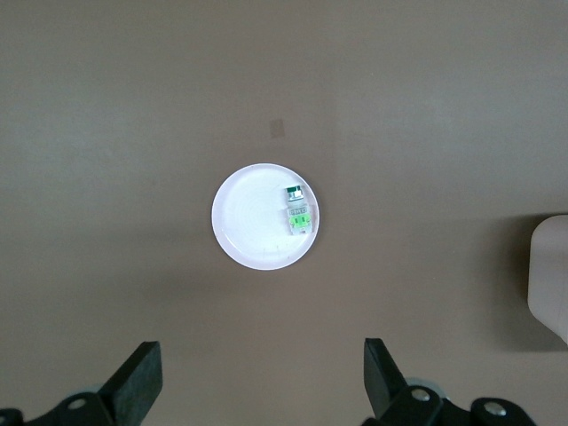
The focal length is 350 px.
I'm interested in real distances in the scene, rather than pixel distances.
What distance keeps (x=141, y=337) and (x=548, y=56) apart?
860 millimetres

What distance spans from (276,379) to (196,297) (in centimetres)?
21.6

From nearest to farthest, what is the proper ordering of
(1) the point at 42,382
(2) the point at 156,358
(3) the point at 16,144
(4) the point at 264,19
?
(2) the point at 156,358 → (4) the point at 264,19 → (3) the point at 16,144 → (1) the point at 42,382

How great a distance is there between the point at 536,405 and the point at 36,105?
1.054 m

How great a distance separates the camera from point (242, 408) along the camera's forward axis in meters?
0.656

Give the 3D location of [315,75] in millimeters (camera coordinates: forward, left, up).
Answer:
(572, -48, 235)

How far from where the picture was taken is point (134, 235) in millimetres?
616

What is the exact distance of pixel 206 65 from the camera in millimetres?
573

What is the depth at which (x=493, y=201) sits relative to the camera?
0.593 metres

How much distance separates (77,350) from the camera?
2.126ft

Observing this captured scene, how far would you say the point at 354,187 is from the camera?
1.953 feet

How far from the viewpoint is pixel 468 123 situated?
577 mm

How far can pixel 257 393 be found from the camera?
2.137 feet

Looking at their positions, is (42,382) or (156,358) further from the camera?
(42,382)

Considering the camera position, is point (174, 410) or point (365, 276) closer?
point (365, 276)

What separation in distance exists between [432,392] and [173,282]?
582 mm

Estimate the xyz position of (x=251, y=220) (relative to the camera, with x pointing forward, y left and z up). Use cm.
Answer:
(60.4, 6.2, -0.7)

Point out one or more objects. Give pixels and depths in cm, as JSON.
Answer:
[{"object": "box", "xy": [549, 276], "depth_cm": 53.6}, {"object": "switch", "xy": [299, 213], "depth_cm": 57.6}]
